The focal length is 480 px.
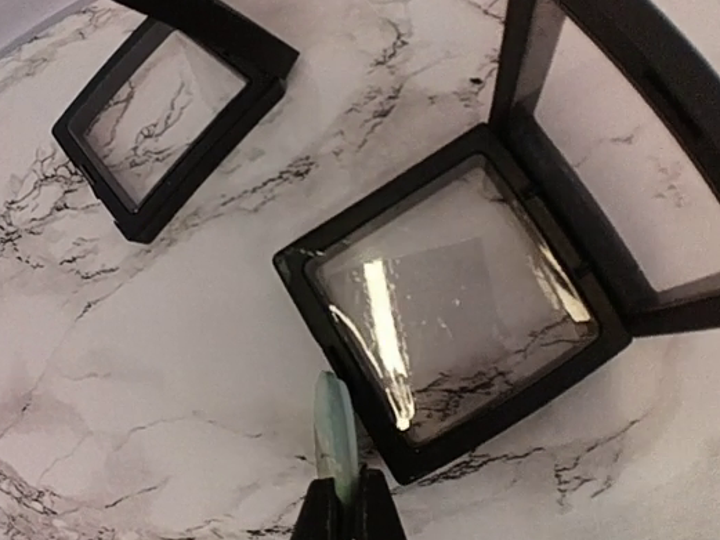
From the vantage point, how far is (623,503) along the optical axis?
107 mm

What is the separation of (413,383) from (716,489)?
0.320 ft

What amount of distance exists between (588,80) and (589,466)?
0.362ft

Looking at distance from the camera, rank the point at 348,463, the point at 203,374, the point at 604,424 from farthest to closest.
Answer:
the point at 203,374, the point at 604,424, the point at 348,463

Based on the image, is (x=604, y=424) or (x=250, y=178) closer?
(x=604, y=424)

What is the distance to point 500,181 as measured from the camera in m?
0.13

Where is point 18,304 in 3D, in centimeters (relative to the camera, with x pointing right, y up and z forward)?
(-13.5, -1.5, 15.5)

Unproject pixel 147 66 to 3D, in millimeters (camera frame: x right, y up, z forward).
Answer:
(-80, 77, 158)

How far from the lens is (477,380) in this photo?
12.1cm

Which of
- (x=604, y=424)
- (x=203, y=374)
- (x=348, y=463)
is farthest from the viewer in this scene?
(x=203, y=374)

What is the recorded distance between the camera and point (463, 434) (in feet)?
0.38

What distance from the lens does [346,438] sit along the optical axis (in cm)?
9.5

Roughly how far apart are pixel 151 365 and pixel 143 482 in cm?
4.0

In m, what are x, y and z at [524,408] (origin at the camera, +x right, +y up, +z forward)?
(0.042, -0.035, 0.113)

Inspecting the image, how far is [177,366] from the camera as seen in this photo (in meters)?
0.14

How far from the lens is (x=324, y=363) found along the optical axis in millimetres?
129

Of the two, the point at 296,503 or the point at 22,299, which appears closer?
the point at 296,503

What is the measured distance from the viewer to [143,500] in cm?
13.3

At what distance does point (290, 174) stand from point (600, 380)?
106 millimetres

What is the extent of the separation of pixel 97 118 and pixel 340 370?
0.439ft

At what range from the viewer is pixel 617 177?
12.0 centimetres

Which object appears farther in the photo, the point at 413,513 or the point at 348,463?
the point at 413,513

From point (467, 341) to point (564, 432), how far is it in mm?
37
